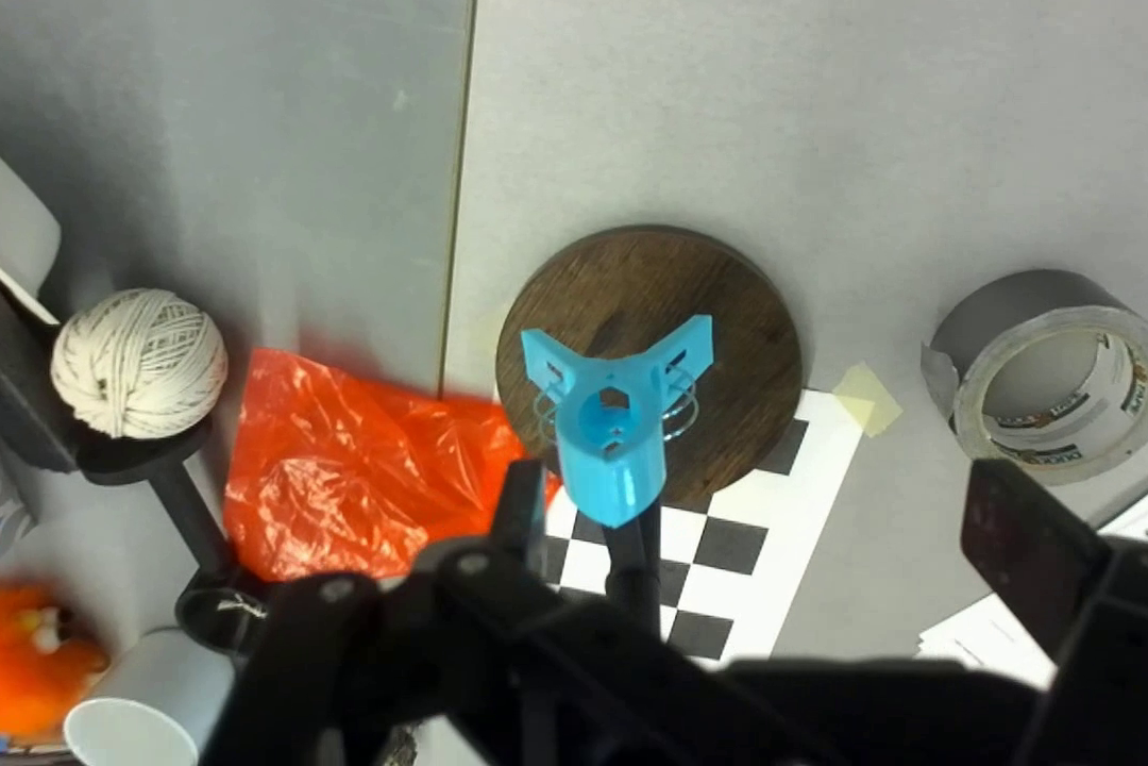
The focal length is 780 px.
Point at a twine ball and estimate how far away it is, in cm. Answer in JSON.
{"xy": [141, 360], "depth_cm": 38.6}
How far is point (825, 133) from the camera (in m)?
0.371
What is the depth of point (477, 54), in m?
0.365
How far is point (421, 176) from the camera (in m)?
0.393
